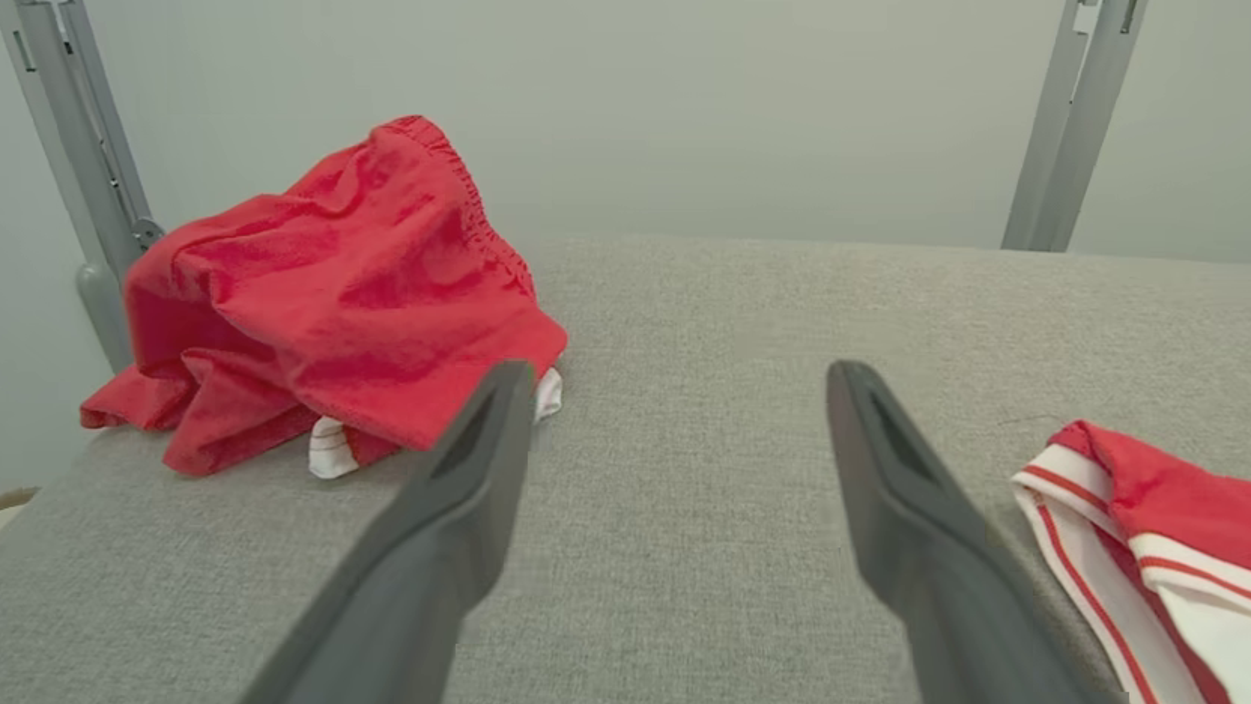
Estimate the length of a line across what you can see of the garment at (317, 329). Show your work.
True size: about 18.3 cm
Edges: (133, 423), (499, 238)
Apparent size = sqrt((499 - 133)^2 + (423 - 238)^2) = 410 px
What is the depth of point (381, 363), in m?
0.267
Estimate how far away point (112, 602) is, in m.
0.242
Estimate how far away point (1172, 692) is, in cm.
20.8
